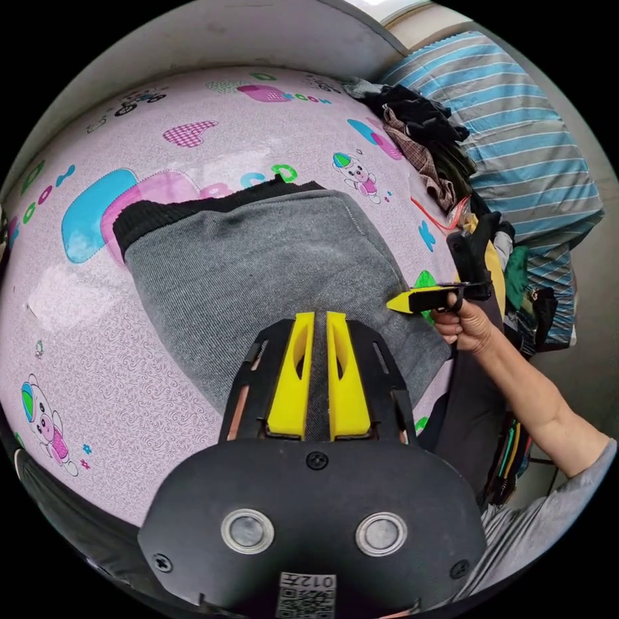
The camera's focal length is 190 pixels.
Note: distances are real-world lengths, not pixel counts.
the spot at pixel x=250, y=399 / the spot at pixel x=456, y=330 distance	262 mm
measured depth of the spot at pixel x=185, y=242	142 mm
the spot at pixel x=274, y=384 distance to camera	76 mm
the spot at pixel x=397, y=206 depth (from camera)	373 mm
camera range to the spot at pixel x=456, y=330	207 mm
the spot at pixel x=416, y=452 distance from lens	44 mm
